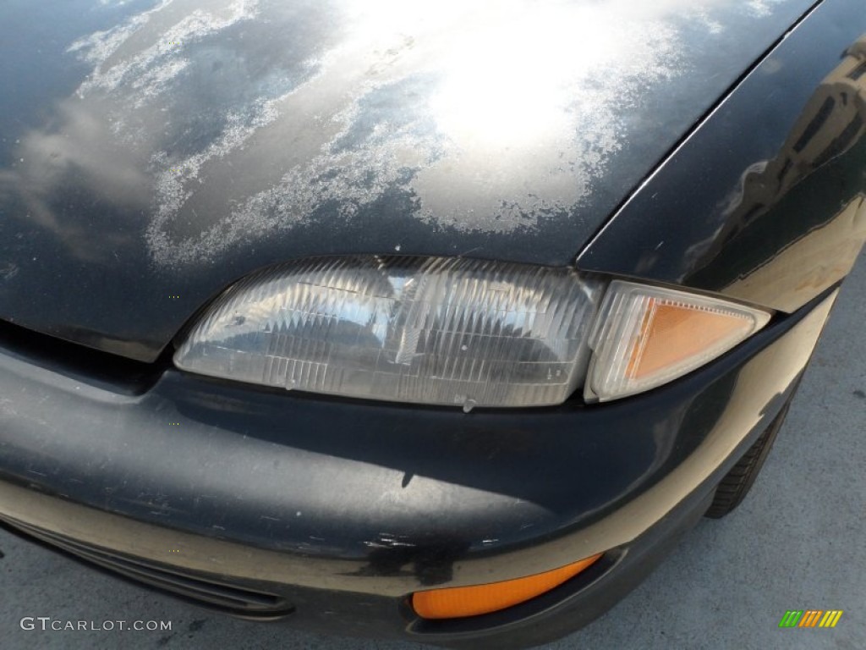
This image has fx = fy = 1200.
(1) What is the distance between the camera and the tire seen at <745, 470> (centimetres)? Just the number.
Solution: 156.7
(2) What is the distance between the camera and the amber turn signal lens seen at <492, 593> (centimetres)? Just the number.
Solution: 121.4
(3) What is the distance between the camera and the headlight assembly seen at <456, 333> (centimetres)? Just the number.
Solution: 120.0
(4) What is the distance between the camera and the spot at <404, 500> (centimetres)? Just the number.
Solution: 116.0
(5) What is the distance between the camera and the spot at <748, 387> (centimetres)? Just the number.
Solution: 126.7
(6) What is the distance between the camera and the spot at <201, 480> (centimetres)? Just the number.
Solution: 118.9
